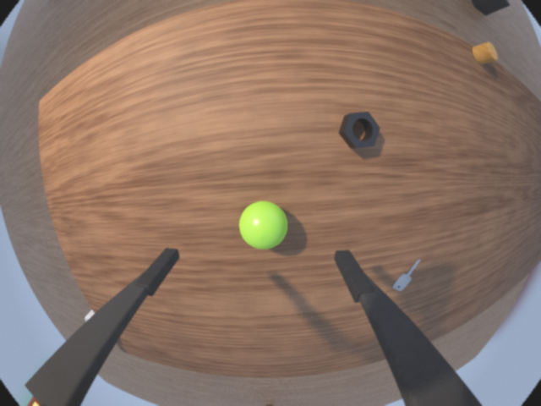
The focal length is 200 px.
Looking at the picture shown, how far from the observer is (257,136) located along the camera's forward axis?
6.98 inches

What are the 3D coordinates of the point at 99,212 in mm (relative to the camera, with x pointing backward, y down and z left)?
(-203, 13, 233)

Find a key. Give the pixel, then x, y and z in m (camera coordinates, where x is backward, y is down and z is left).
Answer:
[404, 277], at (-0.216, 0.101, -0.182)

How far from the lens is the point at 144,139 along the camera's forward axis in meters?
0.178

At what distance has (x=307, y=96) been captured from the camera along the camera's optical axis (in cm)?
16.6

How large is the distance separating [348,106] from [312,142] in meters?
0.052

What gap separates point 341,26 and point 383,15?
6.6cm

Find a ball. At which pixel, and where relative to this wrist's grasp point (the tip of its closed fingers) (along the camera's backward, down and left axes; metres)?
[263, 225], offset (-0.043, -0.014, -0.004)

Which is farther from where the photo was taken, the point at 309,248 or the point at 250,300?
the point at 250,300

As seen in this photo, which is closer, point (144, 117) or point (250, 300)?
point (144, 117)

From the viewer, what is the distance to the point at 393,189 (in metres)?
0.188

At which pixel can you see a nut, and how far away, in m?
(367, 125), 0.163 m

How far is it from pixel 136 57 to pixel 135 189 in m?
0.158

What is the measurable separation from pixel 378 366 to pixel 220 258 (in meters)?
2.276

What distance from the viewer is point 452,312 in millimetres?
253

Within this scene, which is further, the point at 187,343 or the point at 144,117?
the point at 187,343

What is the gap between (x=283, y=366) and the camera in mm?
279

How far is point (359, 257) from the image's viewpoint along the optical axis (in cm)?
21.0

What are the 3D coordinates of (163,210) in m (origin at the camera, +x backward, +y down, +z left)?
(-0.199, 0.008, 0.118)

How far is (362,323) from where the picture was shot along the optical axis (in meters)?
0.244
